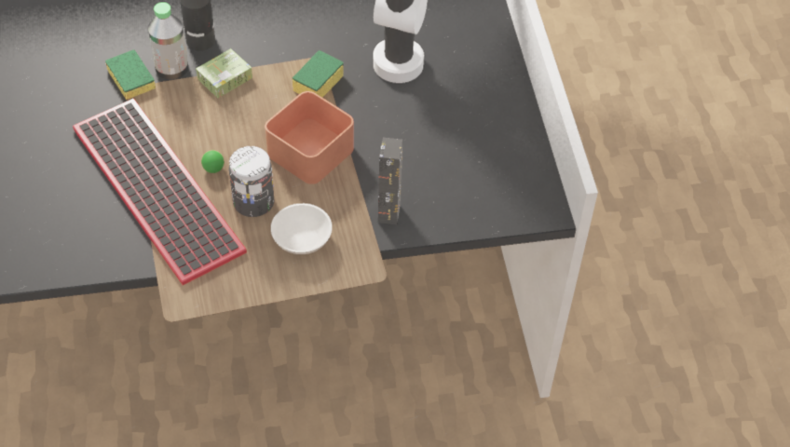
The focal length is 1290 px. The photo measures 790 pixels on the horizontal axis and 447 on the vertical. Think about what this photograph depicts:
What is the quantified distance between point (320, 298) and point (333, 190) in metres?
0.630

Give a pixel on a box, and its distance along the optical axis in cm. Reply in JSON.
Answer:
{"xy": [389, 180], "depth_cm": 225.3}

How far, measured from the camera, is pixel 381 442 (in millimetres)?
2757

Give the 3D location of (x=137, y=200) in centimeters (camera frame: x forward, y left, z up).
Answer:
(235.0, 47.0, 4.2)

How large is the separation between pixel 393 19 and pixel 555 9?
1.236 meters

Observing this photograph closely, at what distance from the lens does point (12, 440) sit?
8.986ft

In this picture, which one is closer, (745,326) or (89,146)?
(89,146)

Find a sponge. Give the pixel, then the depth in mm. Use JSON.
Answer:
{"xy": [130, 74], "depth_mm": 2529}

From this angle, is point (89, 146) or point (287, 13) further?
point (287, 13)

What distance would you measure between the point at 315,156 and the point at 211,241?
0.243 meters

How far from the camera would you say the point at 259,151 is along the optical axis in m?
2.293

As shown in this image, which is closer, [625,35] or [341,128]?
[341,128]

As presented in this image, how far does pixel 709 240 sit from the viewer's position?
3.106m

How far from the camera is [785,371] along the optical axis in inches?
113.74

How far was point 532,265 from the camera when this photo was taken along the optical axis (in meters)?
2.761

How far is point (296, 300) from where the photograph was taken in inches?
117.06

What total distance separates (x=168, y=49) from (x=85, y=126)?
217mm

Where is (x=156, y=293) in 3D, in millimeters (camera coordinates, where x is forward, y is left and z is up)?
(2975, 550, -162)

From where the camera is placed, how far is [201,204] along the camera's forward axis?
2.348m
